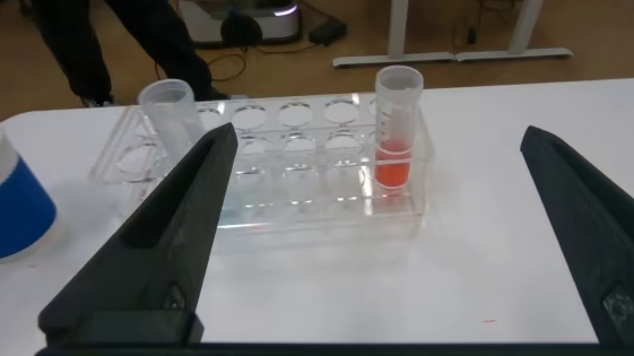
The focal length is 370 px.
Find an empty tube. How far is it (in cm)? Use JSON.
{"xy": [166, 107], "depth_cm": 21.9}
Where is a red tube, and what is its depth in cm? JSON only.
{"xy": [397, 135], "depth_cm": 24.9}
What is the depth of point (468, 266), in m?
0.270
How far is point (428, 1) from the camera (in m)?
2.265
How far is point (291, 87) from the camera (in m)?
1.634
